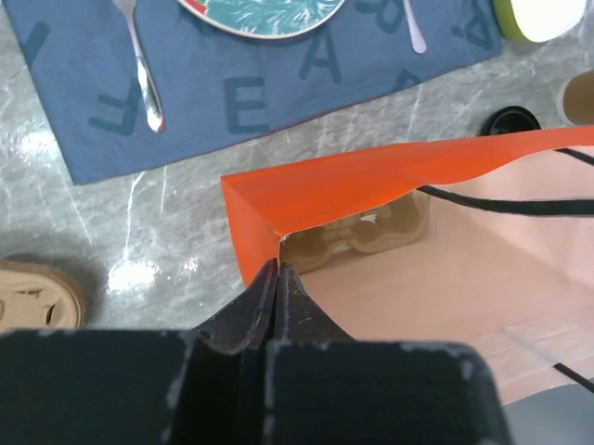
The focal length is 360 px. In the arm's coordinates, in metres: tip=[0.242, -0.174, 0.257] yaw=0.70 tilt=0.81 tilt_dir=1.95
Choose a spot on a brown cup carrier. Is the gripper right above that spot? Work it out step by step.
Brown cup carrier: at (40, 297)
Spot straight below the gripper: (220, 213)
Gap right in the picture: about -0.166 m
Gap up in the picture: about -0.072 m
Picture right, in the arm's axes = (cos(yaw), sin(yaw)) = (cos(0.70), sin(0.70)) = (0.765, 0.644)
Picture up, in the arm's axes = (-sin(yaw), cos(yaw)) = (-0.644, 0.765)
Move = gap right * picture right + gap up * picture up = -0.166 * (0.765, 0.644) + (-0.072) * (-0.644, 0.765) = (-0.081, -0.162) m
Goal = tip + move = (0.242, -0.174) + (-0.081, -0.162) = (0.161, -0.336) m
Distance to move = sqrt((-0.081)^2 + (-0.162)^2) = 0.181 m
Lined up (within 0.02 m)? 0.181 >= 0.02, so no
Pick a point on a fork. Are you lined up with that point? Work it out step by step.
Fork: at (160, 120)
Spot straight below the gripper: (220, 213)
Gap right in the picture: about -0.056 m
Gap up in the picture: about 0.092 m
Picture right, in the arm's axes = (cos(yaw), sin(yaw)) = (cos(0.70), sin(0.70)) = (0.765, 0.644)
Picture up, in the arm's axes = (-sin(yaw), cos(yaw)) = (-0.644, 0.765)
Move = gap right * picture right + gap up * picture up = -0.056 * (0.765, 0.644) + 0.092 * (-0.644, 0.765) = (-0.102, 0.034) m
Goal = tip + move = (0.242, -0.174) + (-0.102, 0.034) = (0.140, -0.140) m
Distance to move = sqrt((-0.102)^2 + 0.034^2) = 0.108 m
Lined up (within 0.02 m)? 0.108 >= 0.02, so no
